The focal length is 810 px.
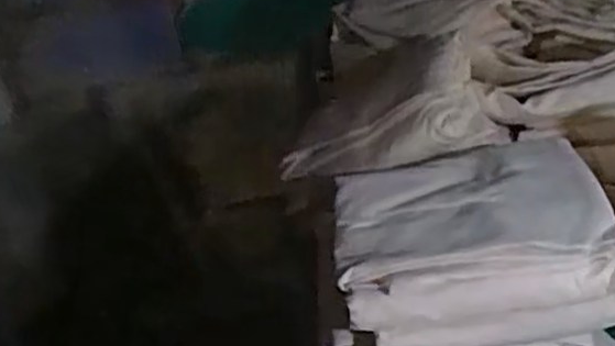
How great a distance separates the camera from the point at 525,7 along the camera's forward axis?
3.533 ft

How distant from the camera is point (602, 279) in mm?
619

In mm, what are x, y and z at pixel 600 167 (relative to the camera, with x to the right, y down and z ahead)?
(321, -6, 879)

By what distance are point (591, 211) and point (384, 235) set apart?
0.546 ft

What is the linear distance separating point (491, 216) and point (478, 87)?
0.297 metres

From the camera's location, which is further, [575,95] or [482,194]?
[575,95]

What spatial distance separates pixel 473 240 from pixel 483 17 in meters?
0.527

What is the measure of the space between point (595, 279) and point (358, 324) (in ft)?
0.608

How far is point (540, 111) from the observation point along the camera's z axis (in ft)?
2.812

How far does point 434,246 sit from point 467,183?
10.5cm

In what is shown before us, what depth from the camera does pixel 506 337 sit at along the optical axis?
0.644 m

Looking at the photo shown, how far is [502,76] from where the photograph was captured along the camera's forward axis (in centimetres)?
90.8

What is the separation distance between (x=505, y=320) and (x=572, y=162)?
0.543ft

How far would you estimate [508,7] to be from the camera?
3.536ft

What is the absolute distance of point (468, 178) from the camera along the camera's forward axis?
744mm

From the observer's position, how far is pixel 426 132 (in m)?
0.803

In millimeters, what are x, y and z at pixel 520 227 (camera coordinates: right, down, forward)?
(170, 44, 641)

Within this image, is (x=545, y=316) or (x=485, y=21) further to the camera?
(x=485, y=21)

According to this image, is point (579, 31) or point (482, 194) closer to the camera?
point (482, 194)

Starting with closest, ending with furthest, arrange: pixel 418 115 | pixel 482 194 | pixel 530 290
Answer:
pixel 530 290
pixel 482 194
pixel 418 115

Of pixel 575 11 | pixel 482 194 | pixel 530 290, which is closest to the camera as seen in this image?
pixel 530 290

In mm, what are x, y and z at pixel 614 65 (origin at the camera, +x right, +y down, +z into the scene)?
(333, -117, 864)

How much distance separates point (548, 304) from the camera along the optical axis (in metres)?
0.629
